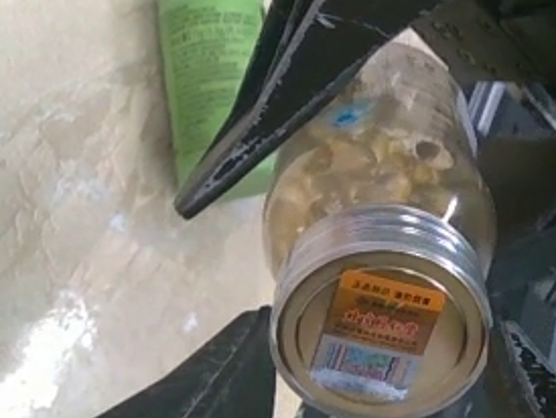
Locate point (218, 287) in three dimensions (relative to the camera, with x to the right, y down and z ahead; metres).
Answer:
(-0.026, 0.036, 0.376)

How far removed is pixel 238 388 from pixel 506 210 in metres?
0.102

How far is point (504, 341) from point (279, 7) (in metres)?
0.117

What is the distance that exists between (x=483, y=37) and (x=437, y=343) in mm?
81

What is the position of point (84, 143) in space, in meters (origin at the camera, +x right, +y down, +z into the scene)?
(-0.080, -0.028, 0.353)

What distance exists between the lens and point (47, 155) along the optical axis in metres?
0.342

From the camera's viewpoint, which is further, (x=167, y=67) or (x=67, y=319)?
(x=167, y=67)

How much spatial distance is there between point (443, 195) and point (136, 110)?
24.3 cm

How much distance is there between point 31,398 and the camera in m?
0.310

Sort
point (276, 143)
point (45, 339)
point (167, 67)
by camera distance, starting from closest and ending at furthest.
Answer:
point (276, 143), point (45, 339), point (167, 67)

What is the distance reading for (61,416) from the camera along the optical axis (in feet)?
1.034

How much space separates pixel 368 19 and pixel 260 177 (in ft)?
0.696

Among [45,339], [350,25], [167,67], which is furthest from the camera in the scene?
[167,67]

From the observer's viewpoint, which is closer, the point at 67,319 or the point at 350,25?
the point at 350,25

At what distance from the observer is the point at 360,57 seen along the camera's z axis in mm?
161

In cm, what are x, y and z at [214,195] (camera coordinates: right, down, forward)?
(-1.5, -0.3, 19.7)

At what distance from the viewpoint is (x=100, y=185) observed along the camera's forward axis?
35.2 centimetres

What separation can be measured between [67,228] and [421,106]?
7.88 inches

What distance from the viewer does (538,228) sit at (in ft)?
0.567

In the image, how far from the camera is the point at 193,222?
37.7 cm

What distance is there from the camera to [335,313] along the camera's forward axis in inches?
5.48

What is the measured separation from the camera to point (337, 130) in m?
0.170

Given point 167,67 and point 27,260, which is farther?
point 167,67
